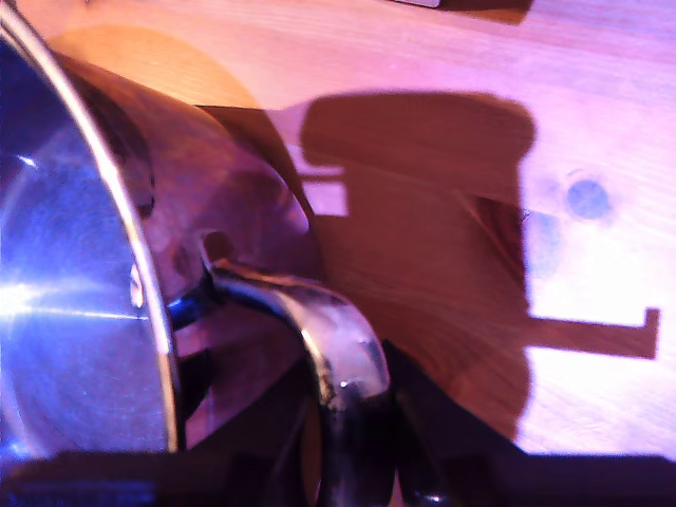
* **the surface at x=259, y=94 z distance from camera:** 21.7 cm.
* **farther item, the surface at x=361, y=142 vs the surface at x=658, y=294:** The surface at x=361, y=142.
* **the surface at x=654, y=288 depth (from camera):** 17.4 cm.
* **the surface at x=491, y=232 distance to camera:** 19.0 cm.
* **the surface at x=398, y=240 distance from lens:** 20.2 cm.
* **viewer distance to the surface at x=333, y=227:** 21.0 cm.
